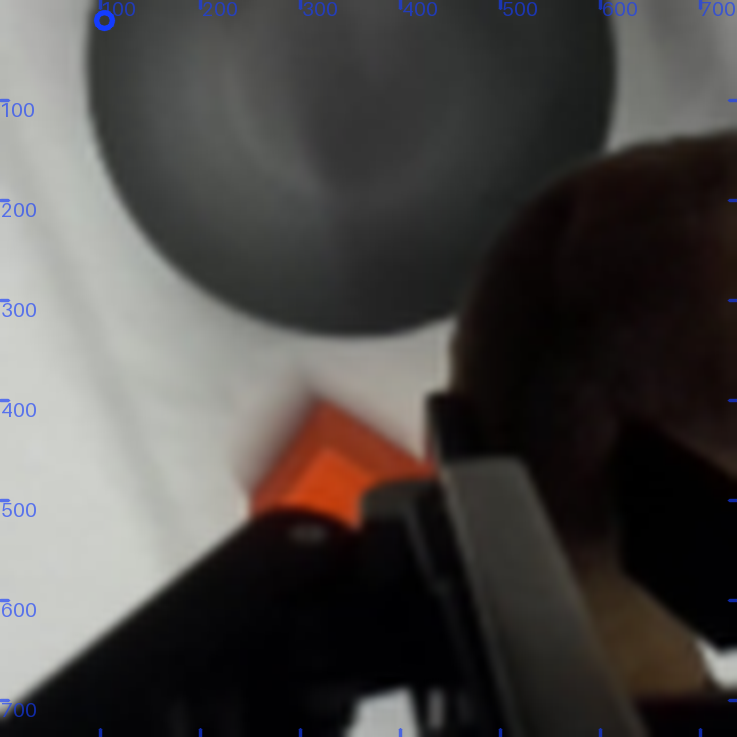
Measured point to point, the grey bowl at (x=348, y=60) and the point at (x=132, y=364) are 15.3 centimetres apart.
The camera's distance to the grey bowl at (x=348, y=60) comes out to 36.8 centimetres.
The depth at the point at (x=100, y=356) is 40.3 centimetres.
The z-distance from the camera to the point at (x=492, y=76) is 36.6 centimetres.
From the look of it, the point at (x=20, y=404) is 40.7 centimetres from the camera.
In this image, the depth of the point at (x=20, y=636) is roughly 43.8 centimetres.
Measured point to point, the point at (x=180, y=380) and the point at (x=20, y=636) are 14.2 centimetres apart.
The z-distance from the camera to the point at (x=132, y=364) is 40.5 centimetres.
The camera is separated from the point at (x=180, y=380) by 40.9 centimetres.
